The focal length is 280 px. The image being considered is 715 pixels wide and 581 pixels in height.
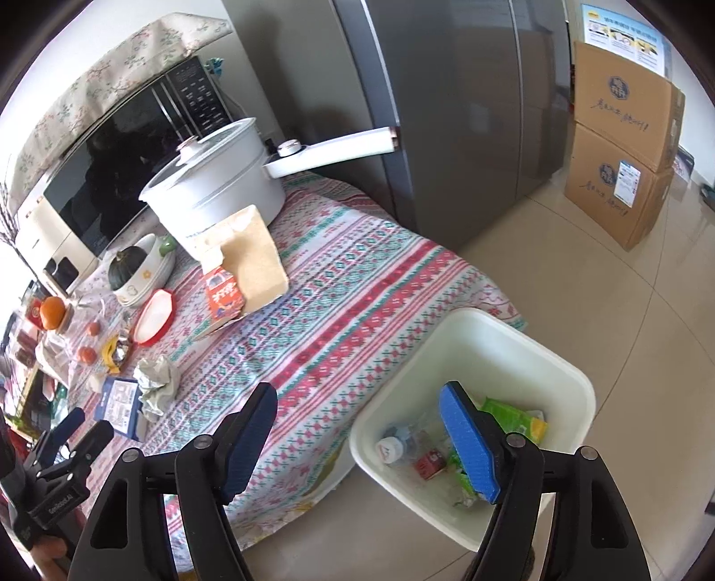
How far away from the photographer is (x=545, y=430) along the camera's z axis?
26.8cm

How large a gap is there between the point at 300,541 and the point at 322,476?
0.954ft

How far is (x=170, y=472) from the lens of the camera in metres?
0.06

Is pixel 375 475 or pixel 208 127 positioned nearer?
pixel 375 475

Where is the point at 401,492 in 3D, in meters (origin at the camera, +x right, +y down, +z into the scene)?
(0.042, 0.176, 0.228)

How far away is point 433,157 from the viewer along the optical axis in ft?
1.38

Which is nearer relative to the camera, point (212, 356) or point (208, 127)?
point (212, 356)

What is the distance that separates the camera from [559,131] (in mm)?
604

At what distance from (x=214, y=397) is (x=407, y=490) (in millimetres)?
240

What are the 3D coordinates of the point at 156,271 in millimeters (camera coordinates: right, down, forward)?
(-383, -80, 412)

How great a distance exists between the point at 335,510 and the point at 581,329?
67.2cm

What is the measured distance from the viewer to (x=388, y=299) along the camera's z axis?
0.961ft

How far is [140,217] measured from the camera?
1.543 feet

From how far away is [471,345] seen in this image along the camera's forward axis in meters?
0.34

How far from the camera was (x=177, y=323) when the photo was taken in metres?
0.38

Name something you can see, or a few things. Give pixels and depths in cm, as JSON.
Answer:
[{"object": "bottle", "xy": [398, 443], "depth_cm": 30.6}, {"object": "fridge", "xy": [447, 112], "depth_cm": 36.7}, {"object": "green packet", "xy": [514, 416], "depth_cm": 34.6}, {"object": "white bin", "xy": [559, 371], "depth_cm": 25.2}]

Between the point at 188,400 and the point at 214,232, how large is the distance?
24.5 centimetres
